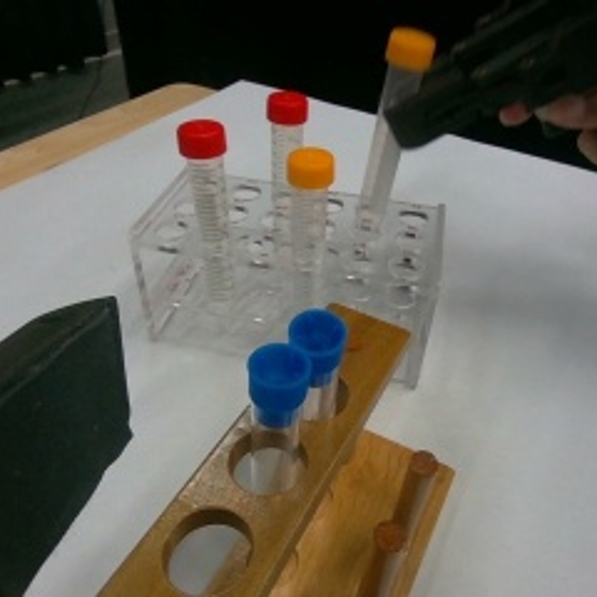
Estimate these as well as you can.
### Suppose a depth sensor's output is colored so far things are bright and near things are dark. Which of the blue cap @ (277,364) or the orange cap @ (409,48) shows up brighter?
The orange cap.

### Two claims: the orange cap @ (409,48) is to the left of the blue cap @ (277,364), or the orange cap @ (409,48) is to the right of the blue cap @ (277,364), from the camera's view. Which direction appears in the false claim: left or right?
Left.

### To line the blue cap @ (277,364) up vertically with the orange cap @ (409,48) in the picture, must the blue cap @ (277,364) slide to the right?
Yes.

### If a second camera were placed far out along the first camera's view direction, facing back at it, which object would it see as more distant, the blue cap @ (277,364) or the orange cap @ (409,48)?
The blue cap.

